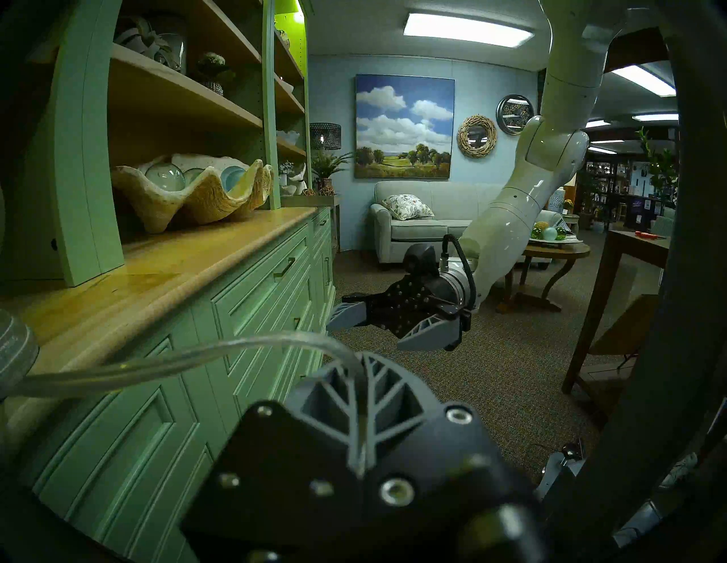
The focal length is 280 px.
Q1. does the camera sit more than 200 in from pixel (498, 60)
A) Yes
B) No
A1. B

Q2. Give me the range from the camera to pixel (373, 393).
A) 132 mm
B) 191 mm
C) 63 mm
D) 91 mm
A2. D

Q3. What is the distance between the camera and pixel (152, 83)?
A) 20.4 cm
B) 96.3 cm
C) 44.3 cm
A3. C

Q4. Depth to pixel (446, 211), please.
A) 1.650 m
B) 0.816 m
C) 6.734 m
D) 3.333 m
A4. D

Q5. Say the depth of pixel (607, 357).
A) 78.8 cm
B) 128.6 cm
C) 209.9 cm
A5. B

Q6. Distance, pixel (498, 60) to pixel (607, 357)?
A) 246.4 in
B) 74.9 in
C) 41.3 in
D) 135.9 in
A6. D

